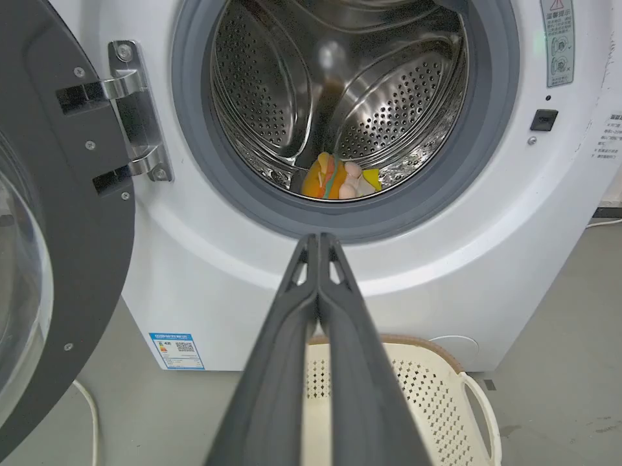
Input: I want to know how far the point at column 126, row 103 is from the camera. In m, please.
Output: 0.312 m.
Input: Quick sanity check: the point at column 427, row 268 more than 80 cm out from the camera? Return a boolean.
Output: False
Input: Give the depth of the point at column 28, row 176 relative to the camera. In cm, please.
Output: 23.7 cm.
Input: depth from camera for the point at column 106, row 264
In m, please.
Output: 0.317 m.
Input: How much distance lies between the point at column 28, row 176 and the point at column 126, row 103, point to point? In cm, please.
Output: 11.7 cm.
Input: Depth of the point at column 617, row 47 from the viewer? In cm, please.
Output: 24.9 cm.
